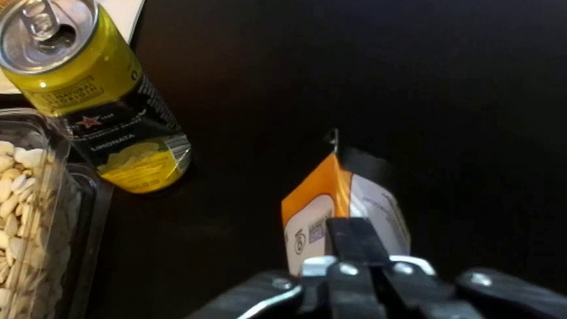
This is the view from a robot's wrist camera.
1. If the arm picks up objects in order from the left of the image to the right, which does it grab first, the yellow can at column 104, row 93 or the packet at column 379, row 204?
The yellow can.
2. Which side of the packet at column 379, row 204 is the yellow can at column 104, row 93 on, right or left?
Left.
